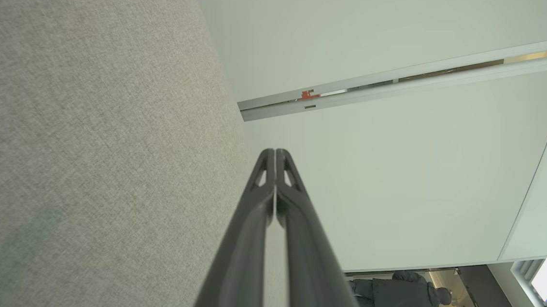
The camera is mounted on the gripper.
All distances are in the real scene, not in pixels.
The direct distance between point [343, 169] and point [151, 243] works out to 31 in.
The direct distance between point [376, 67] and point [148, 38] works out to 24 in.
The direct distance between point [60, 1] and point [369, 63] works out to 27 in.
Point [351, 48] is at a depth of 25 in.
Of point [148, 38] and point [60, 1], the one in front from the camera's view is point [60, 1].
For point [369, 63] versus point [151, 243], the deeper object is point [369, 63].
From where the picture was taken, point [376, 67] is about 26 in away.
